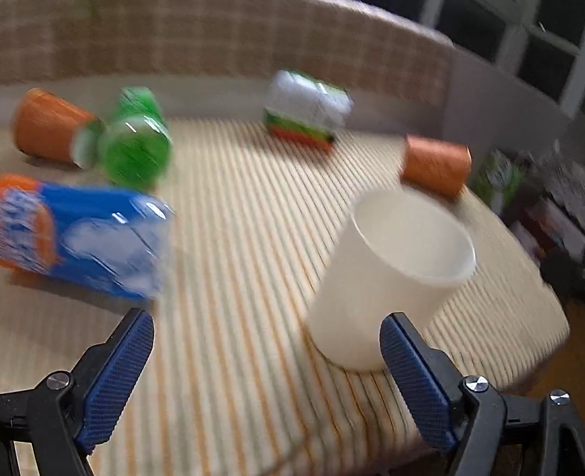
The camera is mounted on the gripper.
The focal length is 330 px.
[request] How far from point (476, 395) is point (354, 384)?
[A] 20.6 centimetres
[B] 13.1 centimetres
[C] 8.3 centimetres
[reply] B
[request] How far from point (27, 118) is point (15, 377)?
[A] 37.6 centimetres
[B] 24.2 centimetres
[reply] B
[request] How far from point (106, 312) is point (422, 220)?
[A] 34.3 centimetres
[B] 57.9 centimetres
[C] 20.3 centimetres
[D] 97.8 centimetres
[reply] C
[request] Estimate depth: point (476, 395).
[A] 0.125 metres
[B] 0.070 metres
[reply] B
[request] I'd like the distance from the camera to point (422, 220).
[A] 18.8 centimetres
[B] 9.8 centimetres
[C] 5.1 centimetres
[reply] A
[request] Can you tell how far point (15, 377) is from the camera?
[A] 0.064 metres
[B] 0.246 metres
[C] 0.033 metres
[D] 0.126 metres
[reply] D
